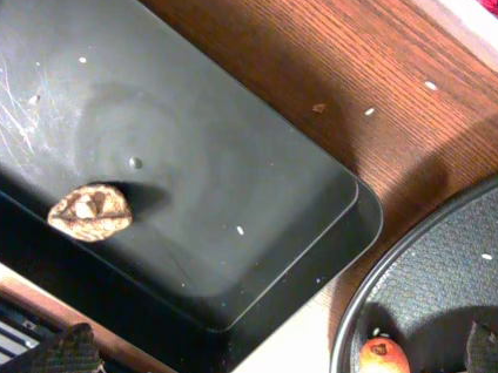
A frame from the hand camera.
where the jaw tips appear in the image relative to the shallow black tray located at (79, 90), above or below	below
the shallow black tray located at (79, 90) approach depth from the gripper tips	16.4 cm
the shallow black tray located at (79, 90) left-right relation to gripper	left
